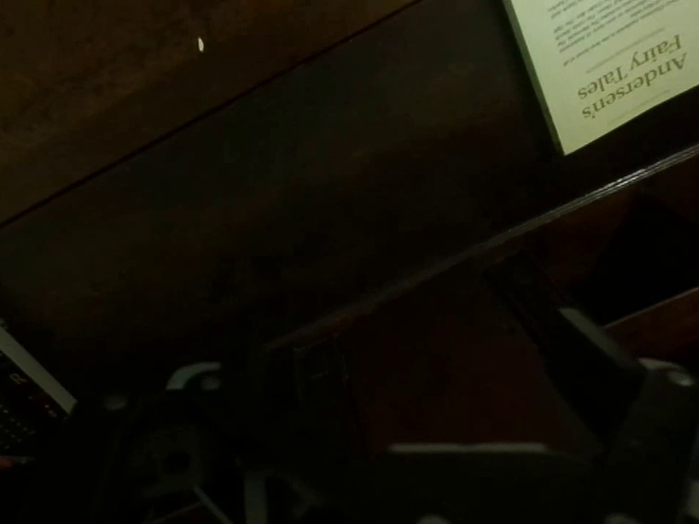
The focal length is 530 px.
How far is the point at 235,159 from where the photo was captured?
0.431m

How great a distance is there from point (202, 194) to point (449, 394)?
0.839 feet

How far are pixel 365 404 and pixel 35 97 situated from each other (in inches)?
13.72

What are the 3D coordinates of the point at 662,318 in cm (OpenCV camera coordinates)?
(23.1, 4.2, 41.5)

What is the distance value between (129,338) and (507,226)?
375mm

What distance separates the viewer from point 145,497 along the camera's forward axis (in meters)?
0.109

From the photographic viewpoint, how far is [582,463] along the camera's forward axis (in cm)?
9.8

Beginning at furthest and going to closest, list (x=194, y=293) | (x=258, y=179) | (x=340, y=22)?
(x=194, y=293) > (x=258, y=179) > (x=340, y=22)

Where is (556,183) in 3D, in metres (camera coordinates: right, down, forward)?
(0.186, -0.071, 0.498)

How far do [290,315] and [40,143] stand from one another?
26.2cm

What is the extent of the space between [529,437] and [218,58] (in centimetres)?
34.2

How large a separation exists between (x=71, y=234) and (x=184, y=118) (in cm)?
14.2

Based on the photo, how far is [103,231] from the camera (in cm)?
44.1

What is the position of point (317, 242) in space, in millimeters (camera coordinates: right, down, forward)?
(-30, -18, 486)

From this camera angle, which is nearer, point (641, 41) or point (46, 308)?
point (641, 41)

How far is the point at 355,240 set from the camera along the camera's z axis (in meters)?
0.491

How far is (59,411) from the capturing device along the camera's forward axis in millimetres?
500

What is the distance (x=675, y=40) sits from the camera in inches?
16.75

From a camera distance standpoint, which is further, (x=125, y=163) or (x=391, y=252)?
(x=391, y=252)

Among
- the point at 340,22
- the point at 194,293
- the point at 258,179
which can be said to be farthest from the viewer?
the point at 194,293

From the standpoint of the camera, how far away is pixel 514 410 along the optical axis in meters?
0.377

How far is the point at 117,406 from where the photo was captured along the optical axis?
10.2 cm
